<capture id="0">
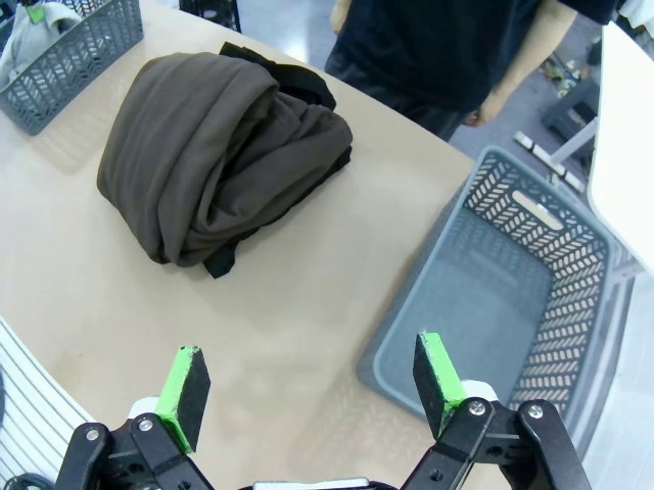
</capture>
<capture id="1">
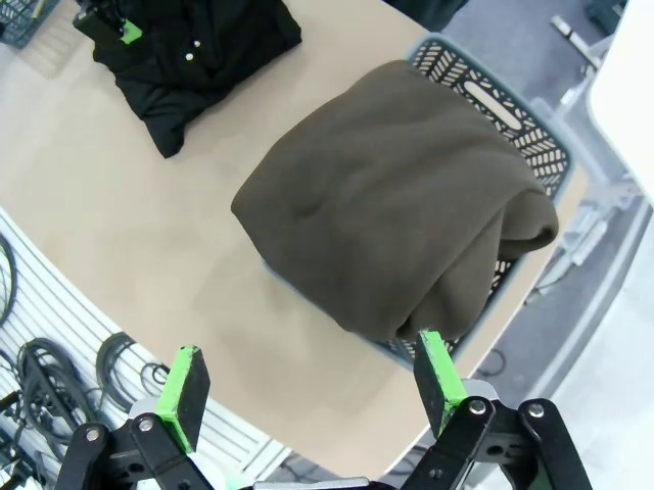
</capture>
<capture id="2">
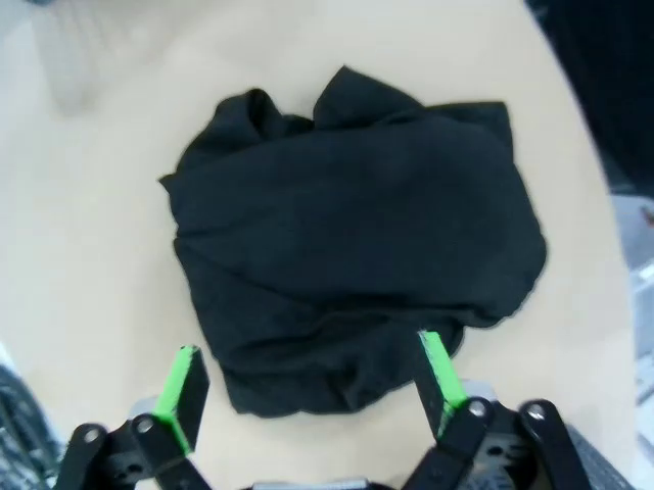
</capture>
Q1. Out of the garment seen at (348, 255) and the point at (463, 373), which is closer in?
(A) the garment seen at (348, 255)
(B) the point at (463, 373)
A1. A

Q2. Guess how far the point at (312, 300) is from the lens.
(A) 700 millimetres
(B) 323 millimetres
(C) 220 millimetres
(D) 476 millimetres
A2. C

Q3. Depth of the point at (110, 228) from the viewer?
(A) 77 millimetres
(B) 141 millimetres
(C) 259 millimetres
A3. C

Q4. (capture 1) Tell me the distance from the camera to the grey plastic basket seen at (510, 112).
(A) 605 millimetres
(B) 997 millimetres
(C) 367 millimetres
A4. C

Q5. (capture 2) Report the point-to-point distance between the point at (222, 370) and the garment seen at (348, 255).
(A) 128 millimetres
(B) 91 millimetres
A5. A

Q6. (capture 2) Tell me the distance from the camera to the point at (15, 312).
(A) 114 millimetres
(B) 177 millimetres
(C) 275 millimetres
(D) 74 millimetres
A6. C

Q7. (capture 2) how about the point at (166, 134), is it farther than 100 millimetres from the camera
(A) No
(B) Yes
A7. B

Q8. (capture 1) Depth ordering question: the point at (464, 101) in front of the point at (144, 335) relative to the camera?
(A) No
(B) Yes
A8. B

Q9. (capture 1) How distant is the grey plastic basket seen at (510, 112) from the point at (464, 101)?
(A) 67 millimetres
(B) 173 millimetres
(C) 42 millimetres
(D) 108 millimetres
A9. D

